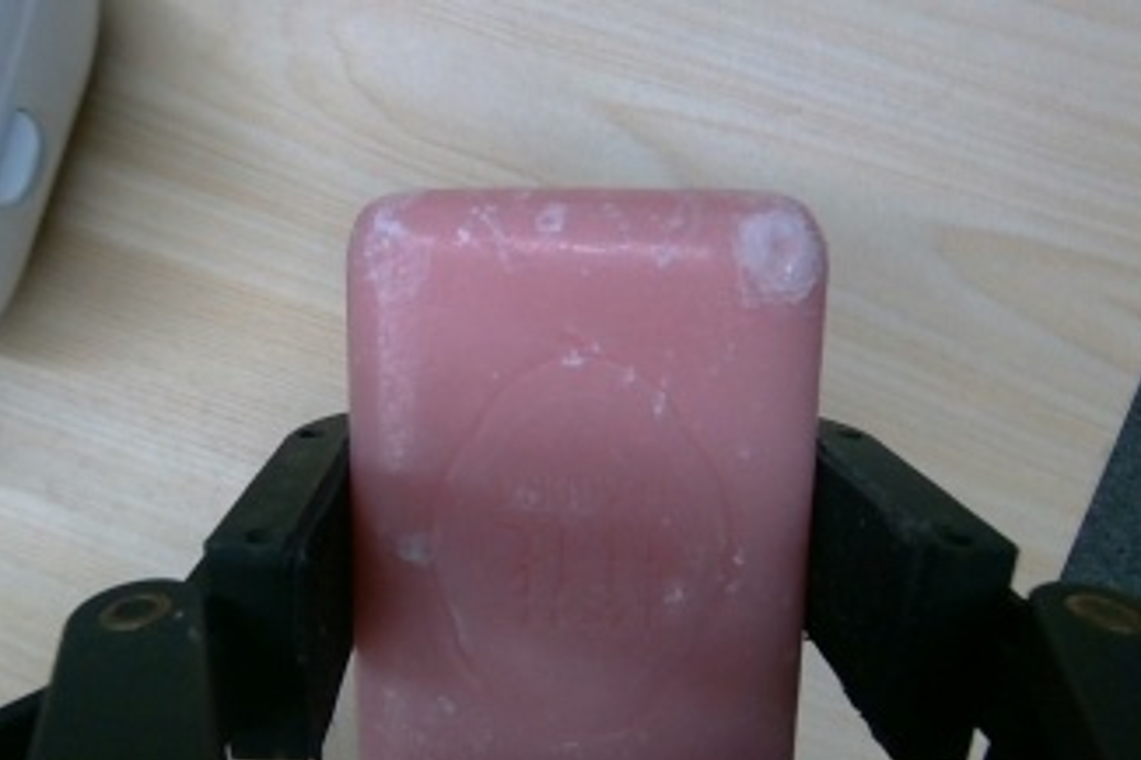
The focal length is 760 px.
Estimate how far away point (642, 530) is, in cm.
7.6
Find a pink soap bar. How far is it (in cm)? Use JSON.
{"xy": [586, 323], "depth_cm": 7.4}
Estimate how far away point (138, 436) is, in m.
0.202
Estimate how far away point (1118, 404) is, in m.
0.182
